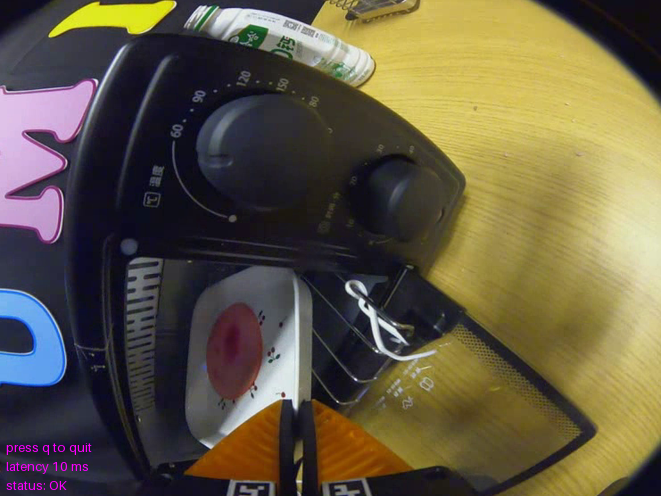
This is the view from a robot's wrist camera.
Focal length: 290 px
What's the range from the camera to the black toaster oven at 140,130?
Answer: 5.5 cm
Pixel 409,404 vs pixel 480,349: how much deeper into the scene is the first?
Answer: 2.5 cm
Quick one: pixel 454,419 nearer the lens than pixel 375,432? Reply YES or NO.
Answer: YES
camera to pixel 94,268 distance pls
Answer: 6.2 cm
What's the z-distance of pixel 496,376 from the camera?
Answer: 13.9 cm
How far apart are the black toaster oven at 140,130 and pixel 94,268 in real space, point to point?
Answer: 4.5 cm
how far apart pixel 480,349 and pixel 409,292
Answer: 6.9 cm
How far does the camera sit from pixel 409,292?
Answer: 14.5 cm
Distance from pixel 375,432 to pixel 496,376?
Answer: 11.8 cm
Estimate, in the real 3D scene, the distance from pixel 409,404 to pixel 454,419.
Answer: 3.9 cm
